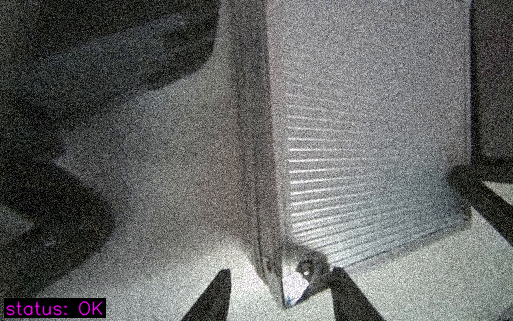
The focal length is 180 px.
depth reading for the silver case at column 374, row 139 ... 11.0 cm
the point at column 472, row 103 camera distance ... 16.3 cm
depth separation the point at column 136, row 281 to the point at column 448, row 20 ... 3.8 cm
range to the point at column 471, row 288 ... 29.6 cm
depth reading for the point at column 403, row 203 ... 12.2 cm
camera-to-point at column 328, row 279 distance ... 9.9 cm
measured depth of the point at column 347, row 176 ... 10.2 cm
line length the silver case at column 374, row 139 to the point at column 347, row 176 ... 3.0 cm
